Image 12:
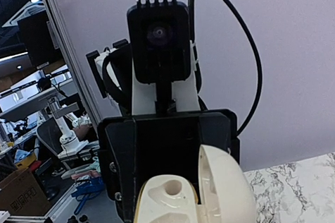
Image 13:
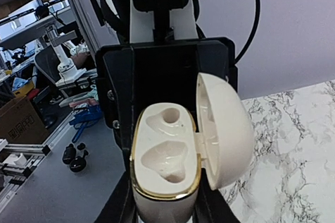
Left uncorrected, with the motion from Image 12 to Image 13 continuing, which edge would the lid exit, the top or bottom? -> top
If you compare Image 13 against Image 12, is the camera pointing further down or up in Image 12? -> up
